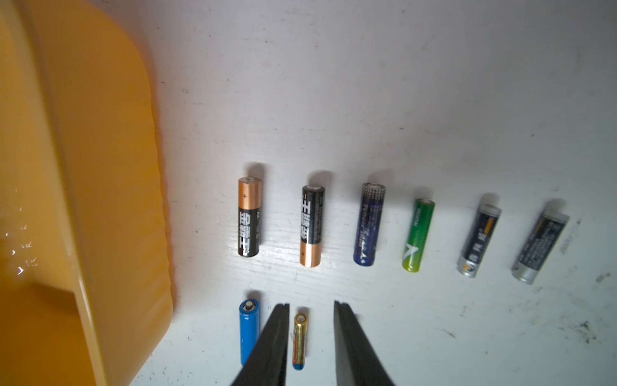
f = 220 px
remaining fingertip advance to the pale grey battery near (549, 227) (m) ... 0.037
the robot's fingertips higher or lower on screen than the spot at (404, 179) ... lower
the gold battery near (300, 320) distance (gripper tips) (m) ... 0.071
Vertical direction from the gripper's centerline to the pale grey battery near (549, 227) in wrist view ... up
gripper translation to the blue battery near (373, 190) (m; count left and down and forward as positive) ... (-0.036, -0.034, 0.046)
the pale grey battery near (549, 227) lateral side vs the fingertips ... right
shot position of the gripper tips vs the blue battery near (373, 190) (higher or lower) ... lower
